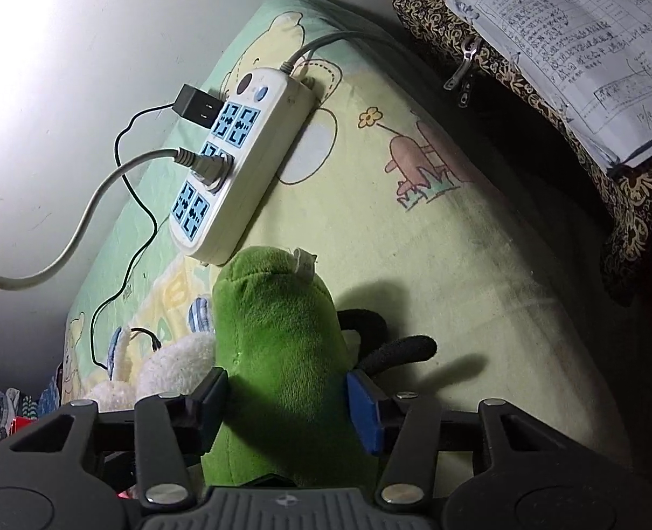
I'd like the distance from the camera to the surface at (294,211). Approx. 27.4 centimeters
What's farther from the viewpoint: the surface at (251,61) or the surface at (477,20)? The surface at (251,61)
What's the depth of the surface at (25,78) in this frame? Approx. 39.3 centimeters
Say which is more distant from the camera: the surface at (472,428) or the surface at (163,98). The surface at (163,98)
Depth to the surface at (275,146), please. Approx. 29.0 centimeters
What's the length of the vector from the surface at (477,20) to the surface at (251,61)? Approx. 25.1 centimeters
